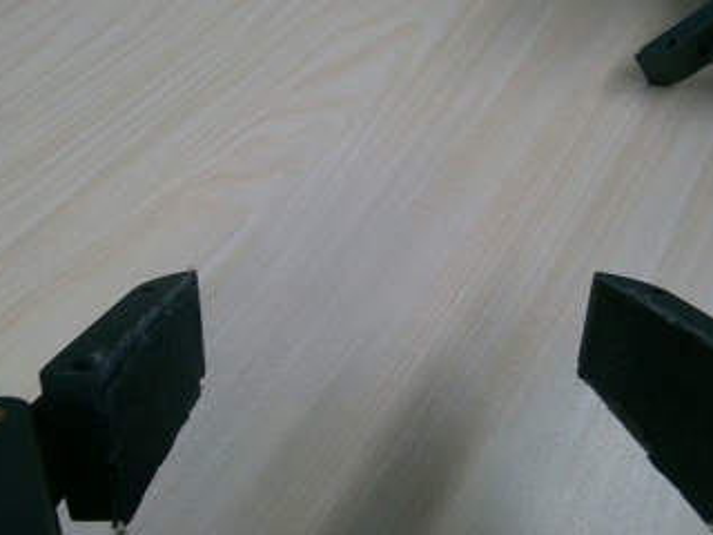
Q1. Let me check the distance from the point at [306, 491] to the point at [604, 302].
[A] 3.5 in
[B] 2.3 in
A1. [A] 3.5 in

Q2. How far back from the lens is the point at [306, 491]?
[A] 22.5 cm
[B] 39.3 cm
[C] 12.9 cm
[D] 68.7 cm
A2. [C] 12.9 cm

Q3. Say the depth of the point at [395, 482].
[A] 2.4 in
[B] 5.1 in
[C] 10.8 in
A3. [B] 5.1 in

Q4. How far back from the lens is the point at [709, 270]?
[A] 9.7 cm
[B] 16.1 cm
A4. [B] 16.1 cm

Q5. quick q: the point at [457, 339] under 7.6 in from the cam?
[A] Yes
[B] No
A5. [A] Yes

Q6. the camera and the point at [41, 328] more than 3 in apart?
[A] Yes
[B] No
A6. [A] Yes

